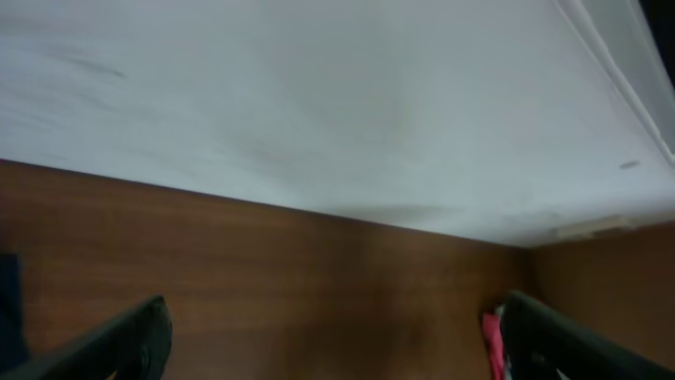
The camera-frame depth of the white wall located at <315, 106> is 25.6 cm.
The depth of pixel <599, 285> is 84.6 cm.
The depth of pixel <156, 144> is 29.0 cm.
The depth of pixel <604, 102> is 27.9 cm.
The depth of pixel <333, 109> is 26.2 cm.
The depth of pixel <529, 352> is 8.2 cm.
